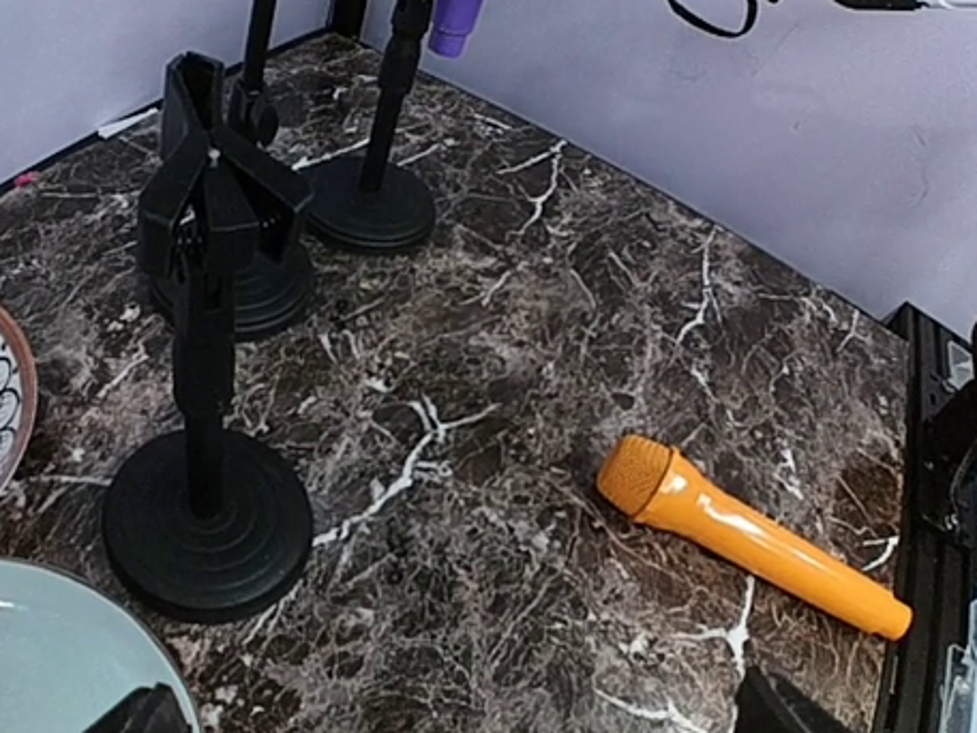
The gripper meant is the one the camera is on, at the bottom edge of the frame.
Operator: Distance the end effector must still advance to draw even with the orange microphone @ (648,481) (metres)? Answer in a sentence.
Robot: Ignoring sideways offset, the orange microphone @ (648,481) is ahead of the fingertips along the approach axis by 0.266 m.
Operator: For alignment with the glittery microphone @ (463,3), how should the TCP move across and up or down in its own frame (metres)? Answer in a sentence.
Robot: The in-plane displacement from the gripper axis to the glittery microphone @ (463,3) amounts to 0.009 m to the right and 0.106 m up.
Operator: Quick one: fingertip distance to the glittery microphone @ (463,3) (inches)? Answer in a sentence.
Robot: The gap from the gripper tips to the glittery microphone @ (463,3) is around 17.5 in.
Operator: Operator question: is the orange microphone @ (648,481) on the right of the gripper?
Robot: Yes
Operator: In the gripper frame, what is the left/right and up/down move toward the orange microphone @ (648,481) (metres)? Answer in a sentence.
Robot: To line the gripper up with the orange microphone @ (648,481) in its own frame, it should move 0.110 m to the right and 0.145 m down.
